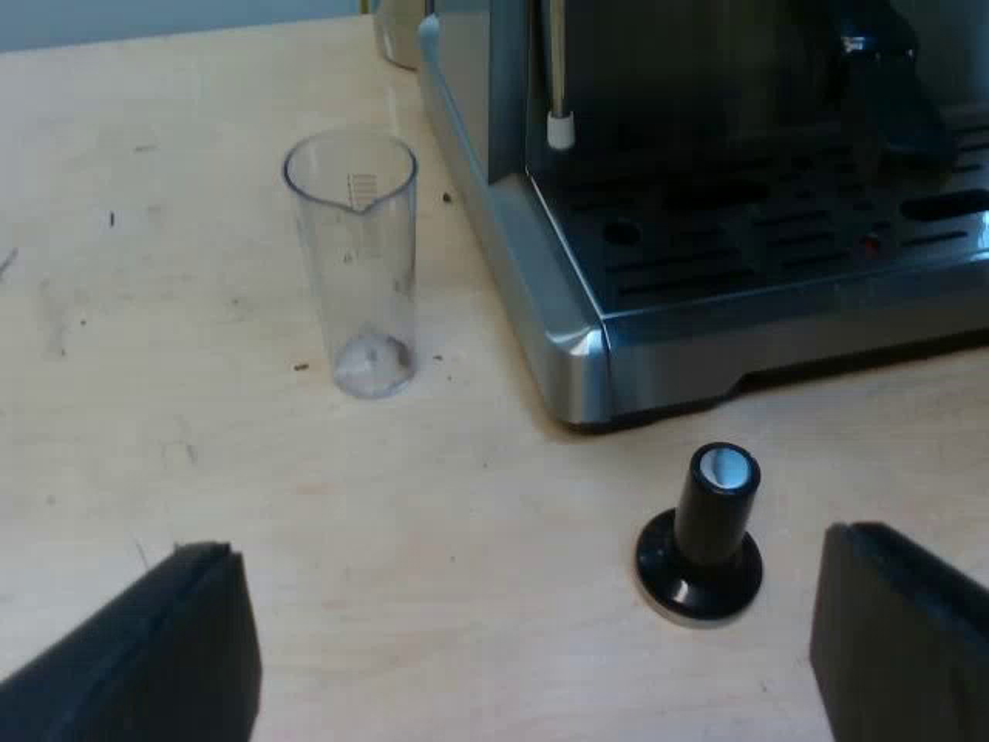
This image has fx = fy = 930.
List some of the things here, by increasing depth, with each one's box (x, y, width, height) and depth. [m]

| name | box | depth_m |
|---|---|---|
| black coffee tamper | [635, 442, 128, 183] | 0.350 |
| clear plastic measuring cup | [283, 130, 134, 269] | 0.396 |
| silver espresso machine | [420, 0, 569, 425] | 0.451 |

